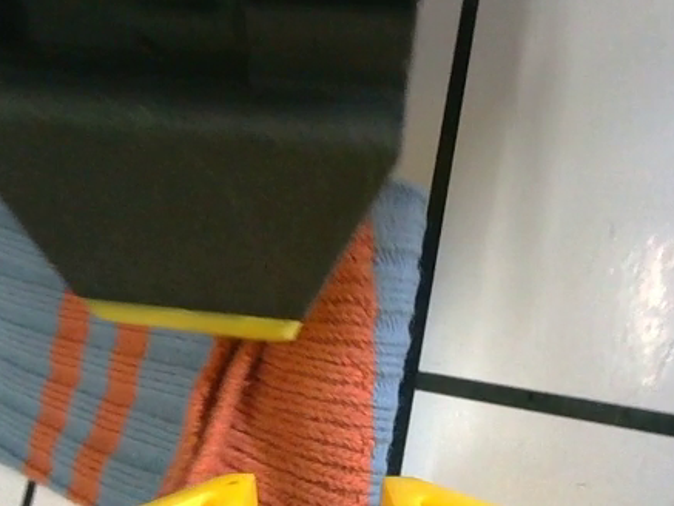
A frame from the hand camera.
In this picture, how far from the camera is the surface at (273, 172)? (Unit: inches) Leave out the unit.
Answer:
2.8
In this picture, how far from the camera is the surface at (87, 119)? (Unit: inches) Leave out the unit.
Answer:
2.7
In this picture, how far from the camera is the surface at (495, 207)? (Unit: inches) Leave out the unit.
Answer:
5.1
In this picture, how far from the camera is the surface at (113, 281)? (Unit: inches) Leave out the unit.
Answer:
3.5
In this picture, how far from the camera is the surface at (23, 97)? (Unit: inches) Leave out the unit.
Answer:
2.7
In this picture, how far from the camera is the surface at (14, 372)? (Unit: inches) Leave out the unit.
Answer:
6.2
